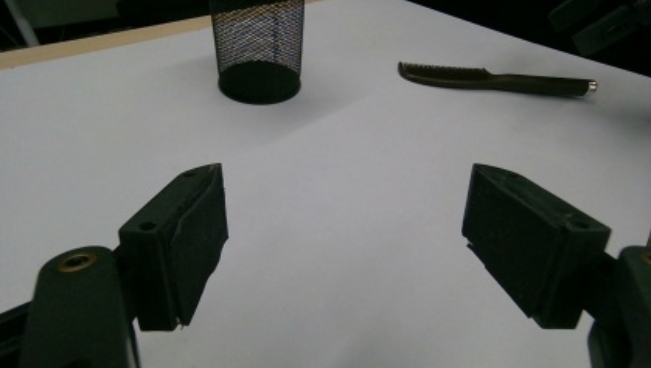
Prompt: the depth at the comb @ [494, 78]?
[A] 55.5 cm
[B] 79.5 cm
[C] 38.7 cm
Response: C

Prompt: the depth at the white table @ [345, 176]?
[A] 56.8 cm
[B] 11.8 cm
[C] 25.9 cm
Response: C

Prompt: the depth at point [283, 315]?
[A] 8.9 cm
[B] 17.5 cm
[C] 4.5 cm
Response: B

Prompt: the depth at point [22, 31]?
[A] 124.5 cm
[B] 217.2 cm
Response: A

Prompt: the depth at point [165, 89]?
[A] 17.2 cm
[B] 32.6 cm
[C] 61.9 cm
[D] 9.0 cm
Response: B

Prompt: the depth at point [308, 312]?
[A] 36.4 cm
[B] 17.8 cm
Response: B

